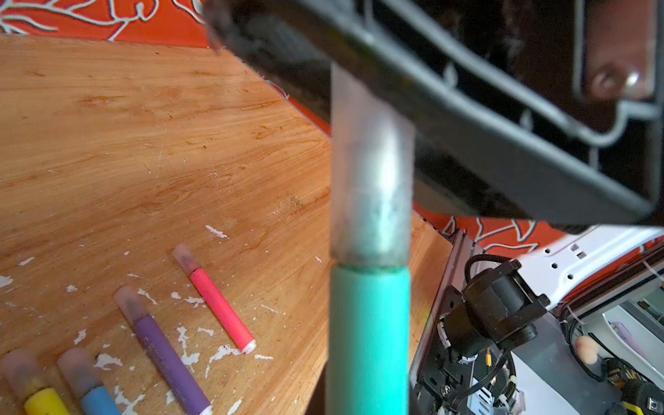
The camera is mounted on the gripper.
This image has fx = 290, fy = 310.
the spot at x=228, y=372 z distance from camera - 279 mm
farther target (the spot at x=90, y=37, the spot at x=19, y=116) - the spot at x=90, y=37
depth at the spot at x=201, y=334 - 293 mm
depth margin the spot at x=83, y=155 over the spot at x=258, y=357 - 72 mm
sensor-to-spot at x=83, y=187 distance - 344 mm
